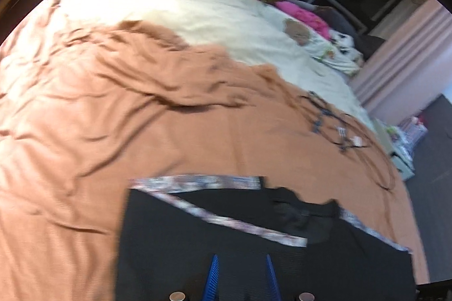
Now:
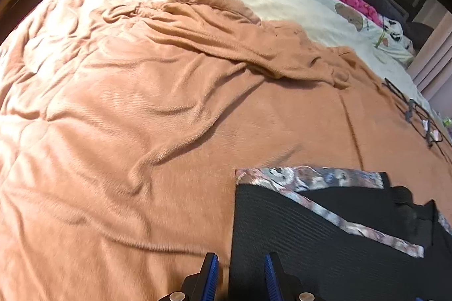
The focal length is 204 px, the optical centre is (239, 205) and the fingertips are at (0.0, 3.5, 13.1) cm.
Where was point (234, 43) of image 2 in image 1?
[148, 79]
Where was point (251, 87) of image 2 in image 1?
[153, 116]
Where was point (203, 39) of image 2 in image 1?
[129, 75]
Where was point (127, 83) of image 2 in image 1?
[70, 115]
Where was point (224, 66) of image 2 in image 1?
[137, 99]
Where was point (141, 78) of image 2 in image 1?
[79, 111]
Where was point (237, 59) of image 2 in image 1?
[148, 93]
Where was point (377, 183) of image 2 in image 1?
[250, 185]
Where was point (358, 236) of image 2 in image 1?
[219, 225]
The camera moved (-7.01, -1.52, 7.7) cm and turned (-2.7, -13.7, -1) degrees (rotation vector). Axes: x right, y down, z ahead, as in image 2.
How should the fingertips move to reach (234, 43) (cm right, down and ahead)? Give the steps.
Same point in image 1: (148, 79)
Lens distortion: too large to triangulate
Depth by eye ≈ 20.4 cm
Right of the camera ≈ -0.6 cm
Down from the camera ≈ -21.1 cm
Offset = (right, down, depth) - fingertips = (-0.6, -21.1, 20.4) - (0.0, 3.5, 13.1) = (-0.6, -24.6, 7.3) cm
Between the fingers? no
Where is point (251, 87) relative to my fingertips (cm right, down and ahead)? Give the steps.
Same point in image 1: (153, 116)
Lens distortion: too large to triangulate
Depth by eye ≈ 19.4 cm
Right of the camera ≈ 1.3 cm
Down from the camera ≈ -12.8 cm
Offset = (right, down, depth) - fingertips = (1.3, -12.8, 19.4) - (0.0, 3.5, 13.1) = (1.3, -16.3, 6.3) cm
Between the fingers? no
